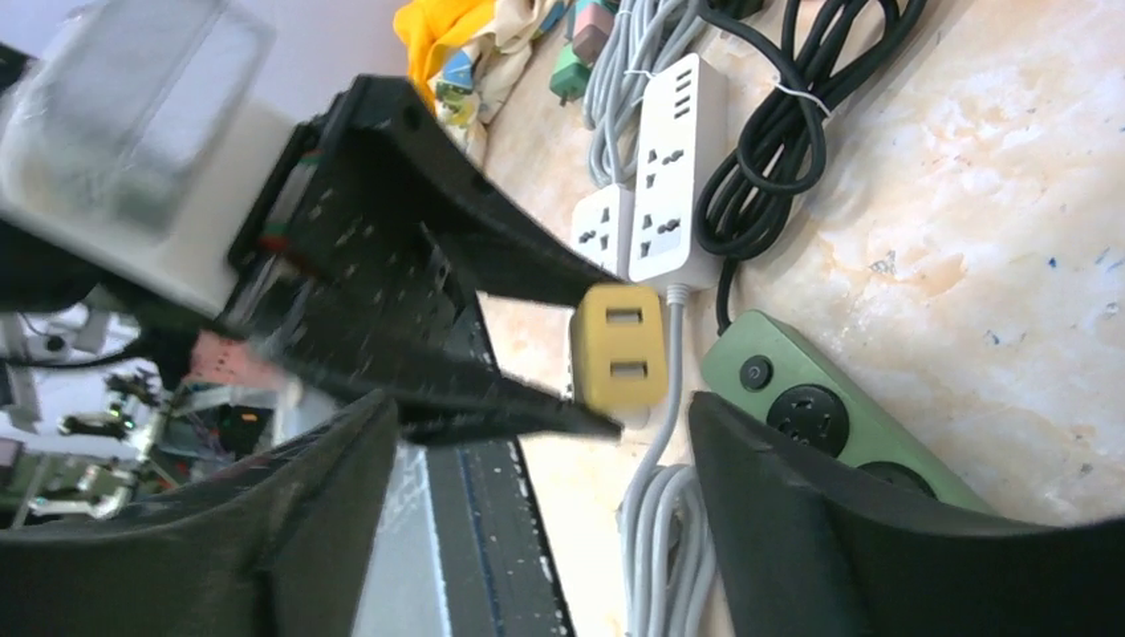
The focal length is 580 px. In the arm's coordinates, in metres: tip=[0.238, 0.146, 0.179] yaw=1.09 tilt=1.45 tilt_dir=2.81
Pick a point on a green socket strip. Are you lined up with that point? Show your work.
Green socket strip: pixel (767, 370)
Going straight down, the gripper lands at: (845, 498)
Gap right in the image: about -0.009 m
Gap up in the image: about 0.054 m
Image right, in the arm's axes = (cos(yaw), sin(yaw)) = (cos(1.09), sin(1.09)) = (0.462, 0.887)
Image up, in the arm's axes = (-sin(yaw), cos(yaw)) = (-0.887, 0.462)
Move = gap right * image right + gap up * image up = -0.009 * (0.462, 0.887) + 0.054 * (-0.887, 0.462) = (-0.052, 0.017) m
New position = tip + move = (0.238, 0.146) + (-0.052, 0.017) = (0.186, 0.163) m
Length of the move = sqrt((-0.052)^2 + 0.017^2) = 0.055 m
Lined up (within 0.02 m)? 0.055 >= 0.02, so no
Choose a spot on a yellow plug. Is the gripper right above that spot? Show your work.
Yellow plug: pixel (618, 358)
Going straight down, the gripper lands at: (845, 498)
Gap right in the image: about -0.005 m
Gap up in the image: about 0.025 m
Image right, in the arm's axes = (cos(yaw), sin(yaw)) = (cos(1.09), sin(1.09)) = (0.462, 0.887)
Image up, in the arm's axes = (-sin(yaw), cos(yaw)) = (-0.887, 0.462)
Move = gap right * image right + gap up * image up = -0.005 * (0.462, 0.887) + 0.025 * (-0.887, 0.462) = (-0.024, 0.007) m
New position = tip + move = (0.238, 0.146) + (-0.024, 0.007) = (0.214, 0.153) m
Length of the move = sqrt((-0.024)^2 + 0.007^2) = 0.025 m
Lined up (within 0.02 m)? 0.025 >= 0.02, so no
